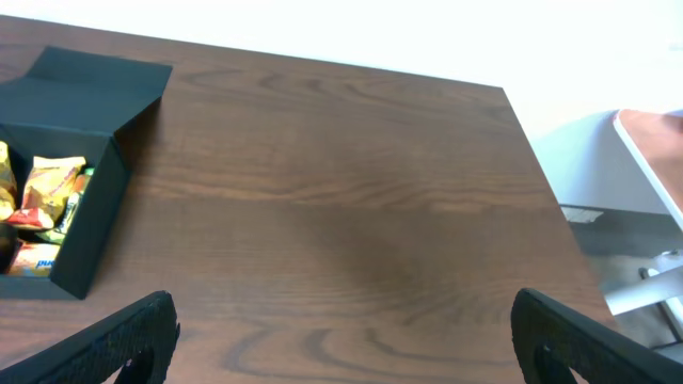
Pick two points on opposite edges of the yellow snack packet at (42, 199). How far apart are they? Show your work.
Physical size ≈ 9.6 cm
Opposite edges: (29, 229), (60, 159)
Size in pixels = √((60 − 29)² + (229 − 159)²) = 77 px
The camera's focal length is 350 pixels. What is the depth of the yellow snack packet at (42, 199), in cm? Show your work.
Distance = focal length × physical size ÷ size in pixels = 350 × 9.6 ÷ 77 = 43.6 cm
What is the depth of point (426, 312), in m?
0.473
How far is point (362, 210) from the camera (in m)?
0.540
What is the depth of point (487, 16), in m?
0.668
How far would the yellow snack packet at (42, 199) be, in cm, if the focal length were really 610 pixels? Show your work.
Distance = focal length × physical size ÷ size in pixels = 610 × 9.6 ÷ 77 = 76.1 cm
